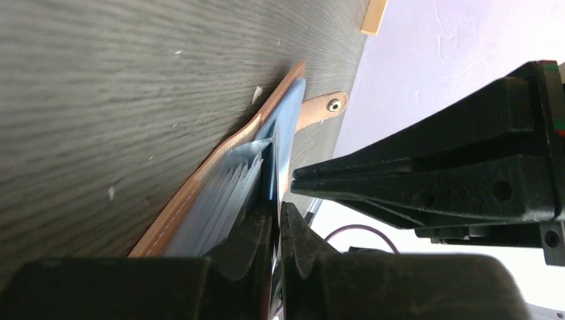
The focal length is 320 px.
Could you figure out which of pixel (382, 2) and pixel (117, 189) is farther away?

pixel (382, 2)

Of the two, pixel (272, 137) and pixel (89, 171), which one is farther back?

pixel (272, 137)

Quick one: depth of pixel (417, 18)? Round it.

58 cm

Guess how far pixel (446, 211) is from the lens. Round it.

13 cm

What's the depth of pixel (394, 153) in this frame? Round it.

16 cm

